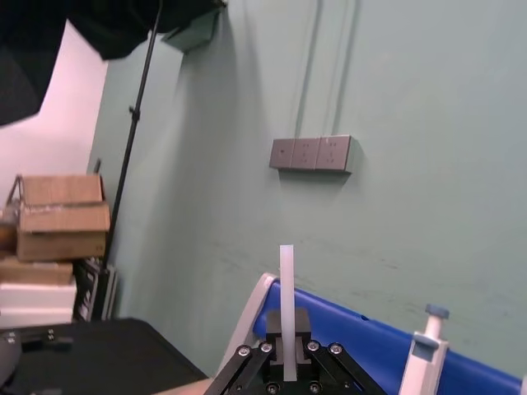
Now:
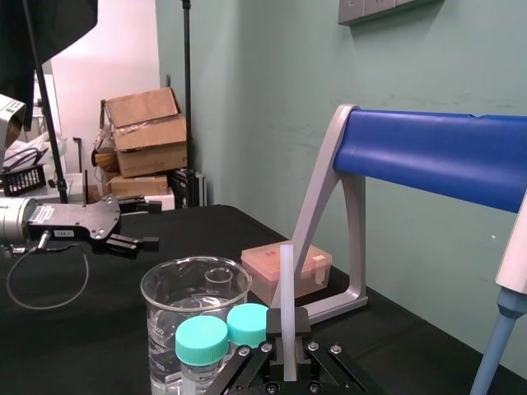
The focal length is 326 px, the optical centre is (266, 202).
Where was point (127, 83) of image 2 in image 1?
[51, 158]
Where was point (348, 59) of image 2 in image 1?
[274, 196]
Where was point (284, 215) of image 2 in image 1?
[197, 327]
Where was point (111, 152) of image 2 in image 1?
[11, 229]
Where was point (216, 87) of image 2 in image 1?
[147, 185]
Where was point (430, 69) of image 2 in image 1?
[338, 223]
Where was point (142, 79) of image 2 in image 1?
[70, 157]
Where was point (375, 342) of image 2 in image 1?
out of view
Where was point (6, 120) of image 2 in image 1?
out of view
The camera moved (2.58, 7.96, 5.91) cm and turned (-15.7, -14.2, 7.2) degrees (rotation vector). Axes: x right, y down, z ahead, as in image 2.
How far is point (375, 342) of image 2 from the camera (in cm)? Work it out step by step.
Match in image 1: out of view, so can't triangulate
Estimated depth ≈ 39.1 cm
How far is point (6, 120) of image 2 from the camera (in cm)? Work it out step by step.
Match in image 1: out of view, so can't triangulate
Estimated depth ≈ 30.4 cm
